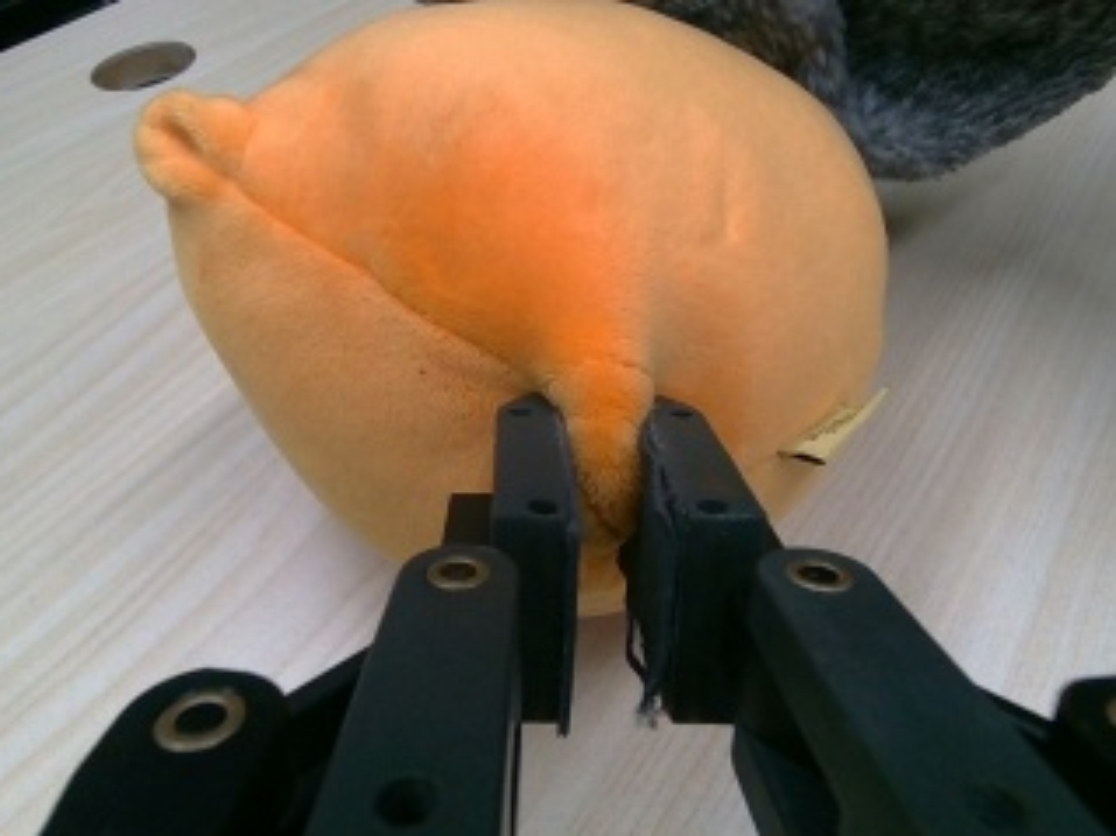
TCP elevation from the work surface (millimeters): 64
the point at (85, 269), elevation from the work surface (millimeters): 0
